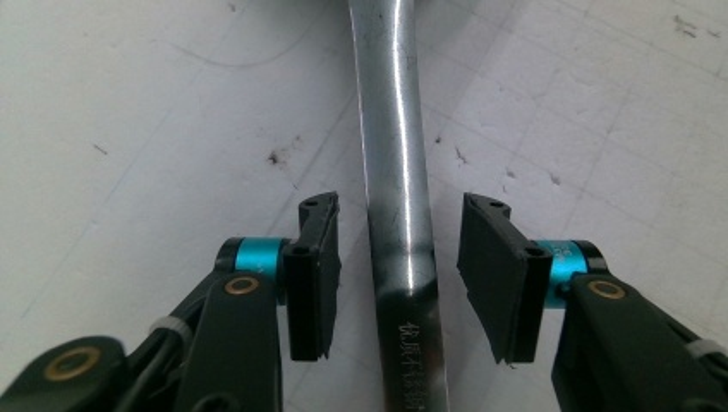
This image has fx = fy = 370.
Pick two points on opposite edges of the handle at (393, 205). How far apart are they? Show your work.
Actual size ≈ 1.4 cm
Edge pixels: (368, 208), (428, 203)
Size in pixels = √((428 - 368)² + (208 - 203)²) = 60 px
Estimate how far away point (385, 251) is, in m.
0.086
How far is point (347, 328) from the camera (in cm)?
10.9
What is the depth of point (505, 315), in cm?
7.3
